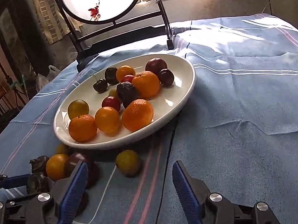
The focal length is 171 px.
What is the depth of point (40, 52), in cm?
146.6
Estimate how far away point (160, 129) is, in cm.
21.8
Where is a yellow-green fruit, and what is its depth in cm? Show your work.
Pixel: (128, 162)
Edge pixels: (120, 152), (137, 173)
Span in the image = sqrt((137 - 120)^2 + (173 - 152)^2) = 27 px
True span: about 3.0 cm
Distance from the camera = focal length * true span / span in the image = 171 * 3.0 / 27 = 19.0 cm
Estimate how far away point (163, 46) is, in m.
0.496
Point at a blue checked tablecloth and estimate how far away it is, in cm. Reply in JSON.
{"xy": [254, 153], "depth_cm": 13.5}
